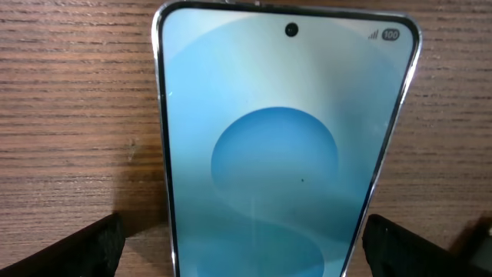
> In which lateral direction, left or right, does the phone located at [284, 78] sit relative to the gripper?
right
